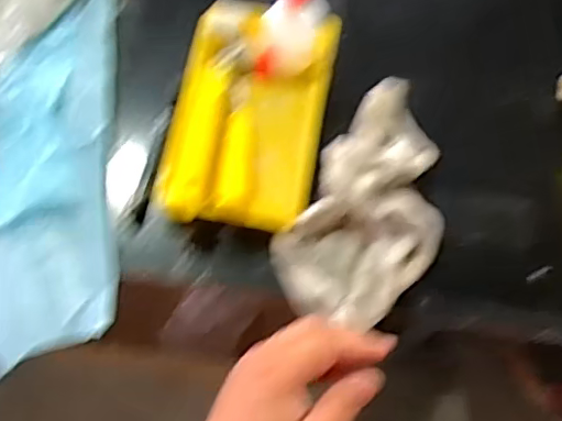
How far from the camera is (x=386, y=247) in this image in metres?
0.481

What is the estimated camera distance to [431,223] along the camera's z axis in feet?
1.602

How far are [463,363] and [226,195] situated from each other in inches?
34.52

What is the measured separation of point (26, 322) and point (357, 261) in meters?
0.261

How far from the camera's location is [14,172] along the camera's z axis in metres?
0.513

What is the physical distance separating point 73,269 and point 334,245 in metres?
0.215

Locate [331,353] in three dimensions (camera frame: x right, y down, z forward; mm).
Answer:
(30, 87, 384)

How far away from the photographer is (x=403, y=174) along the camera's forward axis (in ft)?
1.599

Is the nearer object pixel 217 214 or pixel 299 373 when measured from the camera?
pixel 299 373

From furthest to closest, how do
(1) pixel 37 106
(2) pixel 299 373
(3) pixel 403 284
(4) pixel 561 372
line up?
(4) pixel 561 372, (1) pixel 37 106, (3) pixel 403 284, (2) pixel 299 373

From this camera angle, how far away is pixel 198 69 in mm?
529

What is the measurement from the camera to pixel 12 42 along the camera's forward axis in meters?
0.551

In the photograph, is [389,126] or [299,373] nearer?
[299,373]

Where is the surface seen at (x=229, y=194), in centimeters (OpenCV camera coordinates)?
(-4.2, -1.4, 48.7)

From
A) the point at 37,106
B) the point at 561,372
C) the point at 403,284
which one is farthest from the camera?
the point at 561,372

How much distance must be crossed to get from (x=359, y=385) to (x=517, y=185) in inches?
10.72

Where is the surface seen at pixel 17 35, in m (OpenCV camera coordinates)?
(-0.250, -0.165, 0.553)

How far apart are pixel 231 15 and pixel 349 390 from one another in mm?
340

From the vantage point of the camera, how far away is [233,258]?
20.20 inches

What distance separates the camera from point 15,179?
51.3 cm

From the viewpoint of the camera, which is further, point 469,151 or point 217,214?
point 469,151

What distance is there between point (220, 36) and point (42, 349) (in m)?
0.303

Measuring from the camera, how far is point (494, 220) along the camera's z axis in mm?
550
